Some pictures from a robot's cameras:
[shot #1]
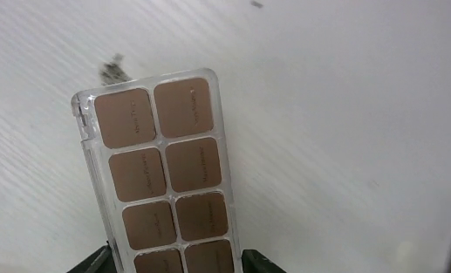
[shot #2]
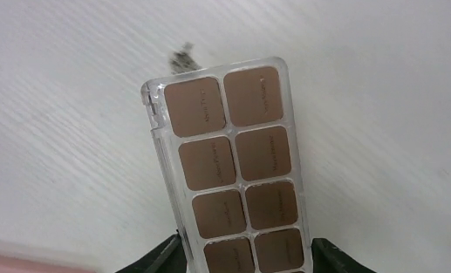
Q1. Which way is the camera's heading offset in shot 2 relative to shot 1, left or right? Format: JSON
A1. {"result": "left"}

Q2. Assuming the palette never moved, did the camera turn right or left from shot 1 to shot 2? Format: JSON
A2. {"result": "left"}

